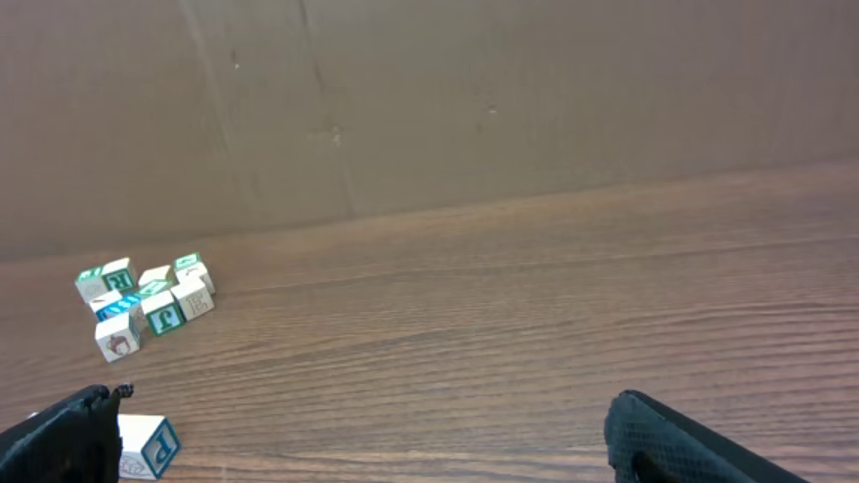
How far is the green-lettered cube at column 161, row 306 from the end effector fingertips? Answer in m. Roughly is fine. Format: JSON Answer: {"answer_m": 0.44}
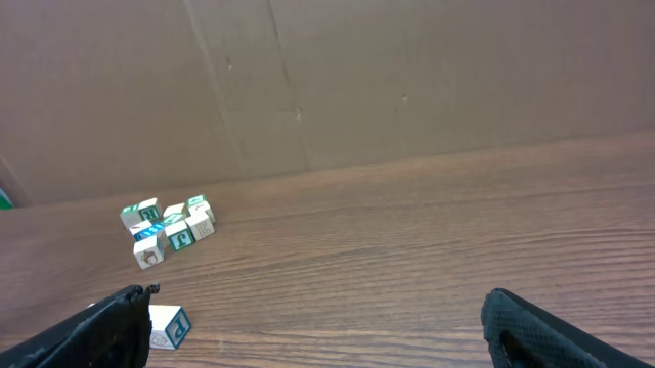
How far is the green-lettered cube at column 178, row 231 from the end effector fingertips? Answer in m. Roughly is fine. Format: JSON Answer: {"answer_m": 0.44}
